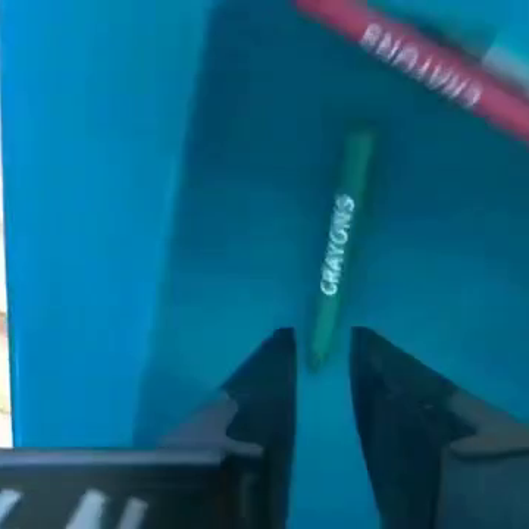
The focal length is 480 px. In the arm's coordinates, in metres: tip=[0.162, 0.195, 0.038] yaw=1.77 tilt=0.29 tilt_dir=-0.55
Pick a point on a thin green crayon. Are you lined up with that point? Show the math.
Thin green crayon: at (335, 252)
Spot straight below the gripper: (347, 246)
Gap right in the picture: about -0.004 m
Gap up in the picture: about -0.002 m
Picture right, in the arm's axes = (cos(yaw), sin(yaw)) = (cos(1.77), sin(1.77)) = (-0.198, 0.980)
Picture up, in the arm's axes = (-sin(yaw), cos(yaw)) = (-0.980, -0.198)
Move = gap right * picture right + gap up * picture up = -0.004 * (-0.198, 0.980) + (-0.002) * (-0.980, -0.198) = (0.003, -0.004) m
Target = tip + move = (0.162, 0.195) + (0.003, -0.004) = (0.165, 0.191) m
Distance to move = sqrt(0.003^2 + (-0.004)^2) = 0.005 m
Lined up (within 0.02 m)? 0.005 < 0.02, so yes
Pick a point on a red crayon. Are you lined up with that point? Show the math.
Red crayon: at (466, 90)
Spot straight below the gripper: (347, 246)
Gap right in the picture: about 0.026 m
Gap up in the picture: about 0.047 m
Picture right, in the arm's axes = (cos(yaw), sin(yaw)) = (cos(1.77), sin(1.77)) = (-0.198, 0.980)
Picture up, in the arm's axes = (-sin(yaw), cos(yaw)) = (-0.980, -0.198)
Move = gap right * picture right + gap up * picture up = 0.026 * (-0.198, 0.980) + 0.047 * (-0.980, -0.198) = (-0.051, 0.016) m
Target = tip + move = (0.162, 0.195) + (-0.051, 0.016) = (0.111, 0.211) m
Distance to move = sqrt((-0.051)^2 + 0.016^2) = 0.053 m
Lined up (within 0.02 m)? 0.053 >= 0.02, so no
